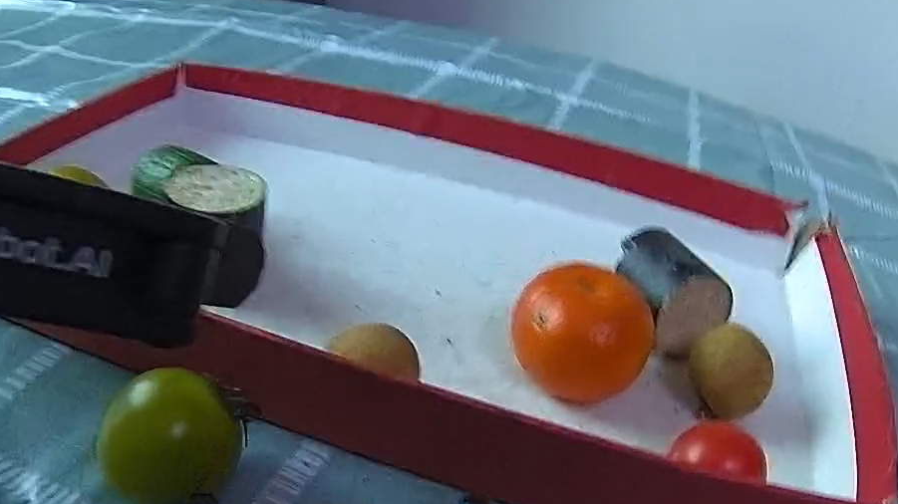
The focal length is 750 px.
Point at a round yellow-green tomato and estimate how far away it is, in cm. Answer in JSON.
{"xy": [169, 437], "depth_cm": 15.7}
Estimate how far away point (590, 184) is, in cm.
31.3
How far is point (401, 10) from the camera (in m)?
1.27
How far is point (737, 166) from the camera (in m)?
0.41
